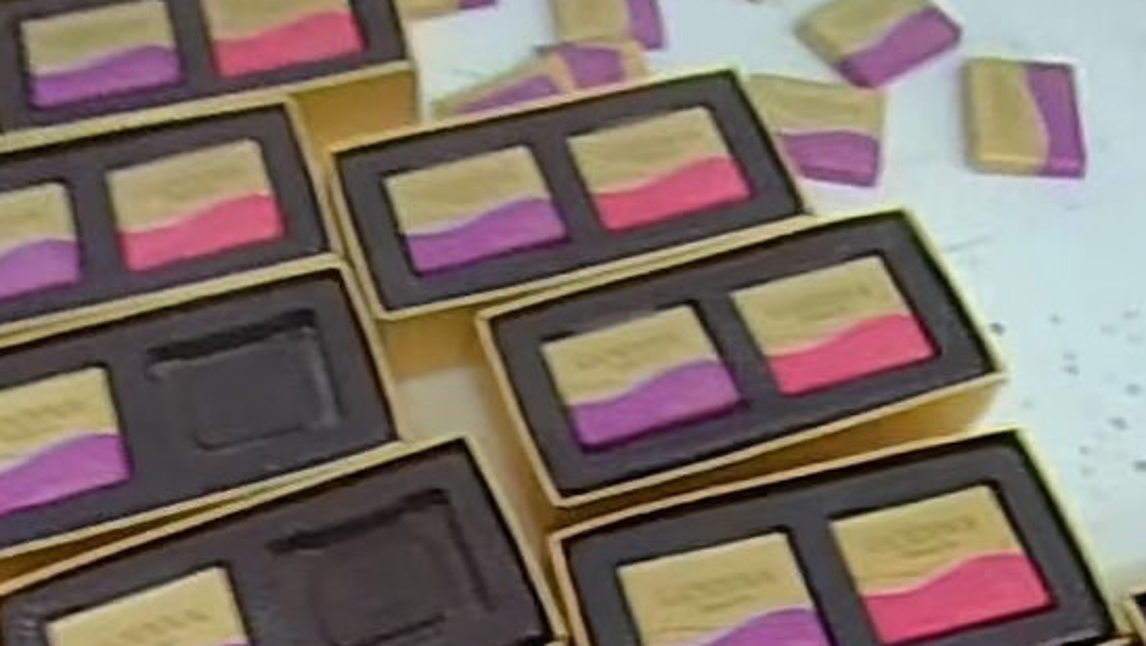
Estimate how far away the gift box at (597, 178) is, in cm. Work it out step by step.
Edges: (346, 239), (781, 154)
Actual size ≈ 11.7 cm
Size in the image = √((781 - 346)² + (239 - 154)²) = 443 px
Focal length ≈ 1390 px
Depth = focal length · actual size / size in the image = 1390 · 11.7 / 443 = 36.7 cm
